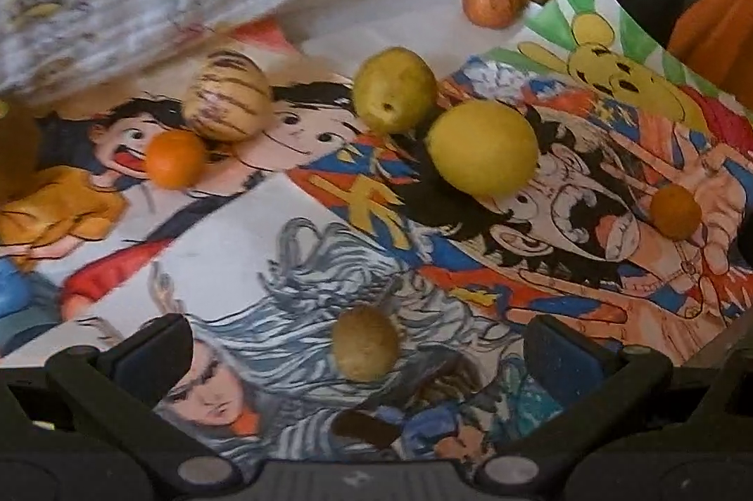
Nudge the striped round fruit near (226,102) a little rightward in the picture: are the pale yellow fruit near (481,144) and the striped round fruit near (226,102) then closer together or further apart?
closer together
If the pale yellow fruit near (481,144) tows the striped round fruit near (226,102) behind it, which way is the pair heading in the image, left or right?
right
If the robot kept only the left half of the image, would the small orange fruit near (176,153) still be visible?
yes
